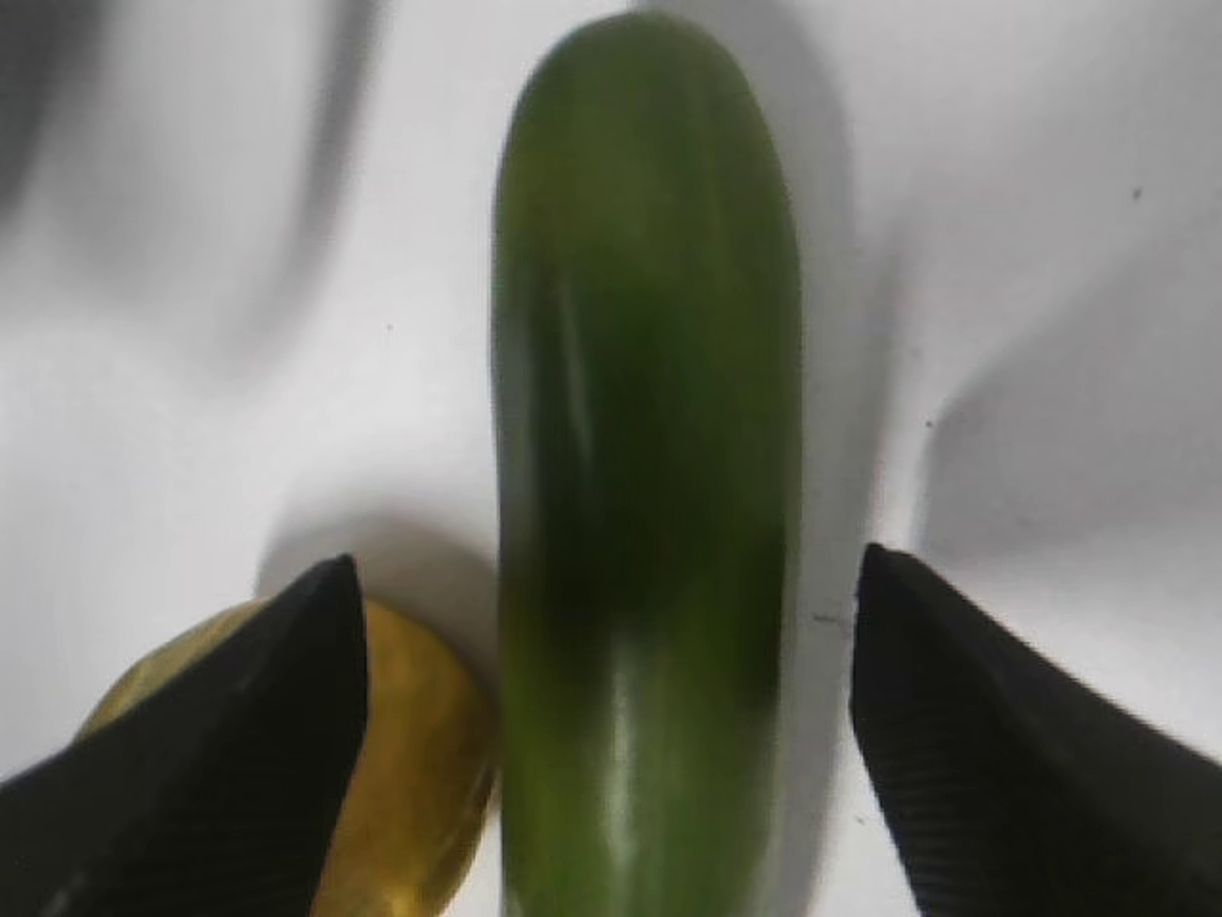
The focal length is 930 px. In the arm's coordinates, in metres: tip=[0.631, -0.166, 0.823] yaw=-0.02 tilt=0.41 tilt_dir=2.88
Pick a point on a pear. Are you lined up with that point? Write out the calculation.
Pear: at (411, 767)
Where the gripper would land: (606, 620)
Error right in the picture ~ -0.032 m
Error up in the picture ~ -0.034 m
Picture right, in the arm's axes = (cos(yaw), sin(yaw)) = (cos(-0.02), sin(-0.02)) = (1.000, -0.020)
Picture up, in the arm's axes = (-sin(yaw), cos(yaw)) = (0.020, 1.000)
Move = error right * picture right + error up * picture up = -0.032 * (1.000, -0.020) + (-0.034) * (0.020, 1.000) = (-0.033, -0.033) m
Target = tip + move = (0.631, -0.166) + (-0.033, -0.033) = (0.598, -0.199) m
Length of the move = sqrt((-0.033)**2 + (-0.033)**2) = 0.047 m
Lined up (within 0.02 m)? 0.047 >= 0.02, so no
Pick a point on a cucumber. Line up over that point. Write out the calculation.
Cucumber: at (650, 440)
Where the gripper would land: (606, 620)
Error right in the picture ~ 0.006 m
Error up in the picture ~ 0.026 m
Picture right, in the arm's axes = (cos(yaw), sin(yaw)) = (cos(-0.02), sin(-0.02)) = (1.000, -0.020)
Picture up, in the arm's axes = (-sin(yaw), cos(yaw)) = (0.020, 1.000)
Move = error right * picture right + error up * picture up = 0.006 * (1.000, -0.020) + 0.026 * (0.020, 1.000) = (0.007, 0.026) m
Target = tip + move = (0.631, -0.166) + (0.007, 0.026) = (0.638, -0.140) m
Length of the move = sqrt(0.007**2 + 0.026**2) = 0.027 m
Lined up to begin with (within 0.02 m)? 0.027 >= 0.02, so no
